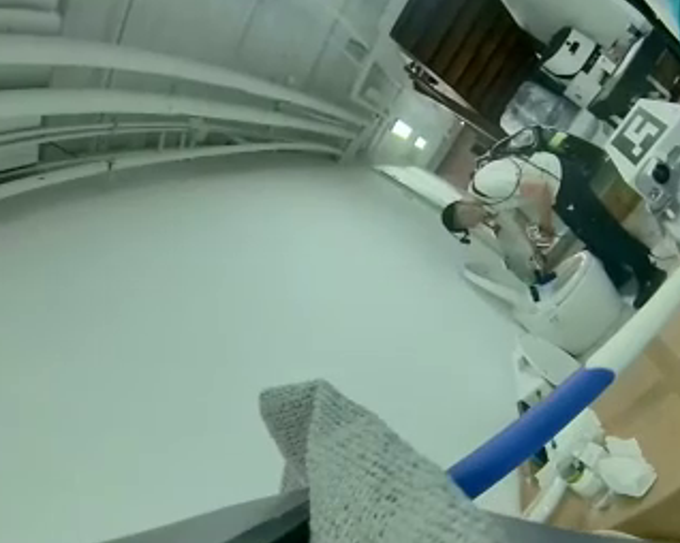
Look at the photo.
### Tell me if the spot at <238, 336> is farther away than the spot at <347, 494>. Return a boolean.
true

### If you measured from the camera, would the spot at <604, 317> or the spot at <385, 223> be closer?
the spot at <604, 317>

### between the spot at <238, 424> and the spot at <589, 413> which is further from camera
the spot at <589, 413>

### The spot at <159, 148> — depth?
approximately 56.3 in

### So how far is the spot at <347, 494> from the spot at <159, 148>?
approximately 68.7 in

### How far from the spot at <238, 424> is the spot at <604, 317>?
approximately 85.6 in

